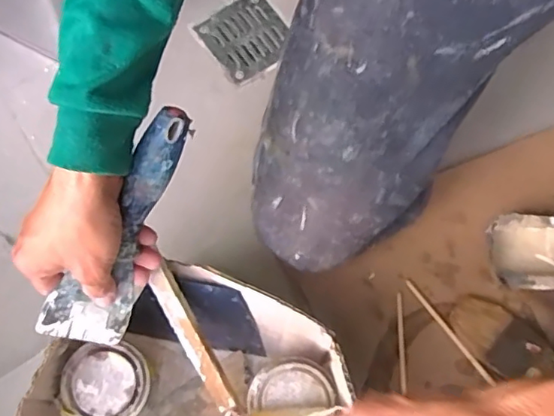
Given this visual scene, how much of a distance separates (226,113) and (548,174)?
365 millimetres

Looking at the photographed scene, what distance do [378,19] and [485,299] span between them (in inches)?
12.52

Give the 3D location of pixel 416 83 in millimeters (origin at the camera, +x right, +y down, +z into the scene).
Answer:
(98, -90, 422)

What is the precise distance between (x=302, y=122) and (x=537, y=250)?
306 millimetres

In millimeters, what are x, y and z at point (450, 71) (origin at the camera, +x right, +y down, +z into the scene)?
(125, -99, 432)

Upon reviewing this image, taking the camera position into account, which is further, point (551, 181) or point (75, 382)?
point (551, 181)

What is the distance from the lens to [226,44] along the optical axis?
71.2cm

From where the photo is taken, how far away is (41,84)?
2.204 ft

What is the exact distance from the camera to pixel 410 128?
458 mm

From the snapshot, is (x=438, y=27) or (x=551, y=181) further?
(x=551, y=181)

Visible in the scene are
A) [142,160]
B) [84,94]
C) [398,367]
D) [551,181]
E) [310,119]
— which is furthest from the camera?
[551,181]

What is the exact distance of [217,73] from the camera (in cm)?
69.1

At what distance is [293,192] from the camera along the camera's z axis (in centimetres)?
48.0

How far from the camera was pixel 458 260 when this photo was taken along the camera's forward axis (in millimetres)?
601

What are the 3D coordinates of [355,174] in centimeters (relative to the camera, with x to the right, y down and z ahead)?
(6.0, -2.7, 46.0)

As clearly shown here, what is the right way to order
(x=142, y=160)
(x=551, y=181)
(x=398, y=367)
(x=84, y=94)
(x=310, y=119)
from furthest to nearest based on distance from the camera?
(x=551, y=181) > (x=398, y=367) > (x=310, y=119) > (x=142, y=160) > (x=84, y=94)

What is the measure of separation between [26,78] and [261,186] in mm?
360

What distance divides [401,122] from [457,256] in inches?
8.43

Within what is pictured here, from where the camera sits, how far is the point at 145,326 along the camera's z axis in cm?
54.2

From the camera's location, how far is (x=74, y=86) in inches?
13.28

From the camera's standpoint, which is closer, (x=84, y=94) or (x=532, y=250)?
(x=84, y=94)

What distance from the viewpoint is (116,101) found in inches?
13.72

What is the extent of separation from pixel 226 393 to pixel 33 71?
0.454 meters
